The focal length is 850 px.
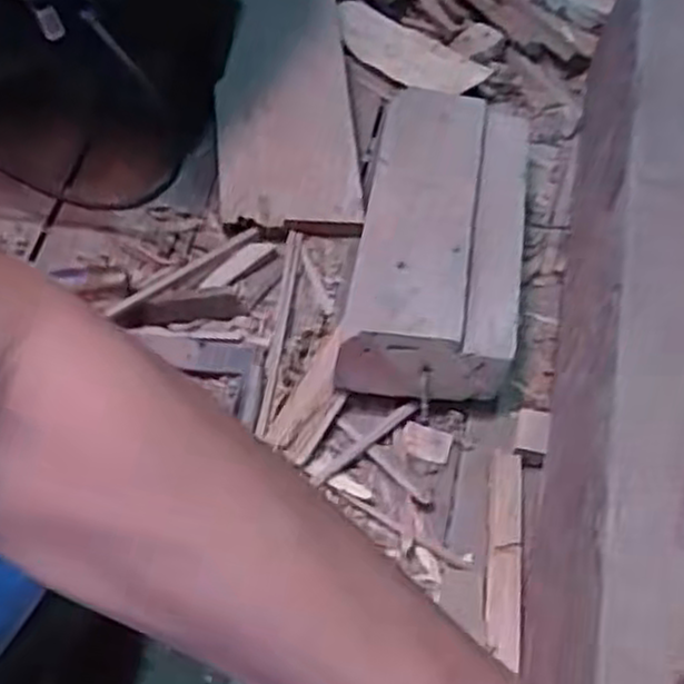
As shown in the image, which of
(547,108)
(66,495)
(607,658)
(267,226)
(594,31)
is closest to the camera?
(66,495)

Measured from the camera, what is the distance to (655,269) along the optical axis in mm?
471

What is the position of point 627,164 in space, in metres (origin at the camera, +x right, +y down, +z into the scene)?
(0.168, -0.104, 0.521)

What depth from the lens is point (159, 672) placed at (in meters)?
0.45

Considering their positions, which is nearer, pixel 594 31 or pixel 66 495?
pixel 66 495

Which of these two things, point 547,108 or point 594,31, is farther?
point 594,31

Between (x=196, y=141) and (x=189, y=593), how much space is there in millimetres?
518

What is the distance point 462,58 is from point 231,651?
582 mm

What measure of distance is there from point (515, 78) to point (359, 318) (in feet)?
1.04

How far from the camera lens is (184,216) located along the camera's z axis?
63.5 cm

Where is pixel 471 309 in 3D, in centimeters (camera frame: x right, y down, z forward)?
(7.9, -1.9, 52.8)

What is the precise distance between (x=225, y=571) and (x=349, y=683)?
50mm

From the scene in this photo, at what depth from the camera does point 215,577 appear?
22.5 cm

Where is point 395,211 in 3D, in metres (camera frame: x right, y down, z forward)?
(0.034, -0.084, 0.563)

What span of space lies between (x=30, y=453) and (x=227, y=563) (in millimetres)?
60

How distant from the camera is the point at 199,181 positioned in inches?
27.05

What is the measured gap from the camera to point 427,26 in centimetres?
75.9

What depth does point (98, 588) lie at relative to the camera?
0.23 m

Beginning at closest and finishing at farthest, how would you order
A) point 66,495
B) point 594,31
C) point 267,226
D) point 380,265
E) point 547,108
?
1. point 66,495
2. point 380,265
3. point 267,226
4. point 547,108
5. point 594,31

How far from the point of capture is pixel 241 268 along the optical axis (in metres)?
0.61

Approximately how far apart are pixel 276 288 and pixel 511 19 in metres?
0.34

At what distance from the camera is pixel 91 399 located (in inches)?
8.66

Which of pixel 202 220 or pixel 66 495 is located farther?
pixel 202 220
